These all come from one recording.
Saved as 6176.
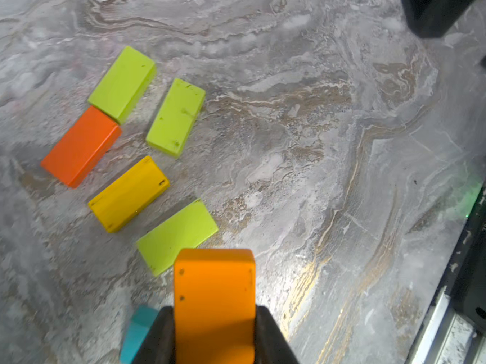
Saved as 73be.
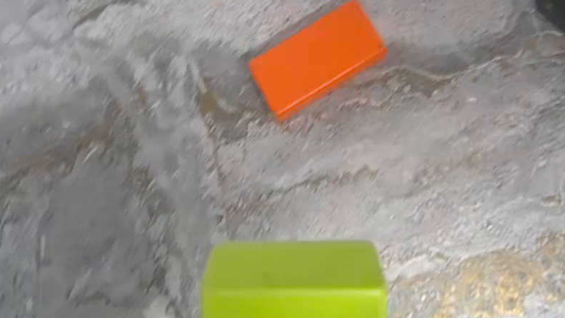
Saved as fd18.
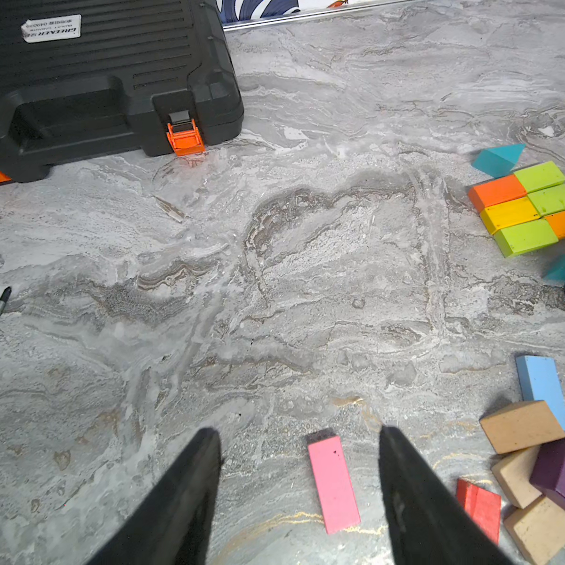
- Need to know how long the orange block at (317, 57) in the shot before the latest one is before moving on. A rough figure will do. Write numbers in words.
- Sixty millimetres.
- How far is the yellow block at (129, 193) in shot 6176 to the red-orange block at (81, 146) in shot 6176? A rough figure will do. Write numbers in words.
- Fifty-two millimetres.
